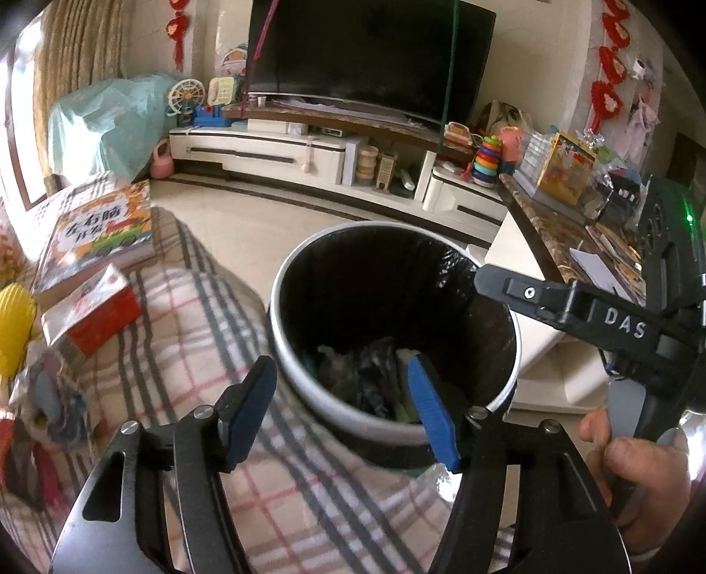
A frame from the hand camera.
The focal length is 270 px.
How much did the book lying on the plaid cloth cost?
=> The photo doesn't show what the book cost, so I can't tell.
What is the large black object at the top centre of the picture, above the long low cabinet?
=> A flat-screen television
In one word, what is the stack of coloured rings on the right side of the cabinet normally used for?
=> Play
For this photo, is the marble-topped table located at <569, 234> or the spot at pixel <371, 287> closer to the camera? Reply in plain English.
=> Closer: the spot at pixel <371, 287>
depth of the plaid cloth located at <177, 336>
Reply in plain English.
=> Estimated at 0.162 metres.
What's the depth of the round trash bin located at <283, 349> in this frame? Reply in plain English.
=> Looks like 0.156 metres.
